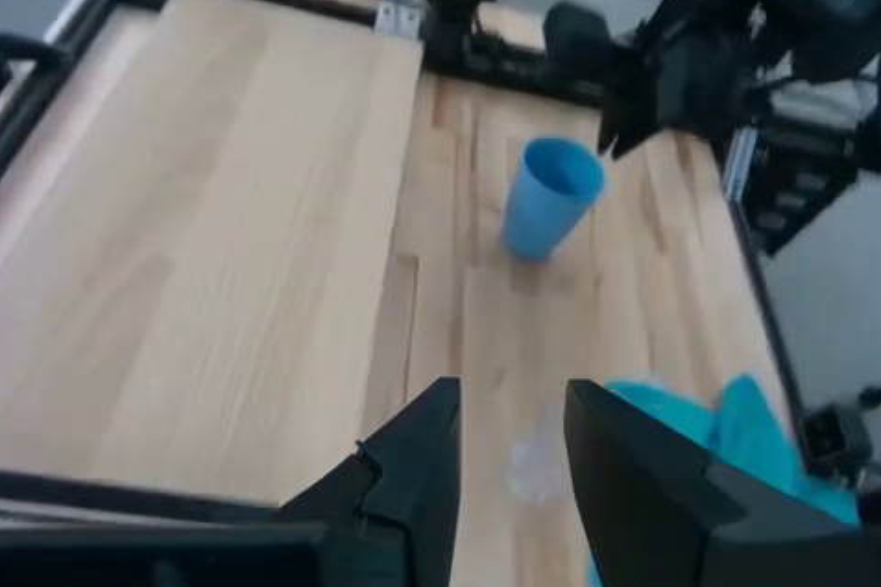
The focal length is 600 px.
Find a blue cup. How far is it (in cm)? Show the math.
Position in the image: (553, 198)
Endpoints: (531, 261), (573, 141)
Size in the image = sqrt((573 - 531)^2 + (261 - 141)^2) = 127 px
Actual size: about 11.8 cm
Distance from the camera = focal length * actual size / size in the image = 600 * 11.8 / 127 = 55.7 cm
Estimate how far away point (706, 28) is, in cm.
38.3
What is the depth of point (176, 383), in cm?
28.9
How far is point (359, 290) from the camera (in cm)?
34.4
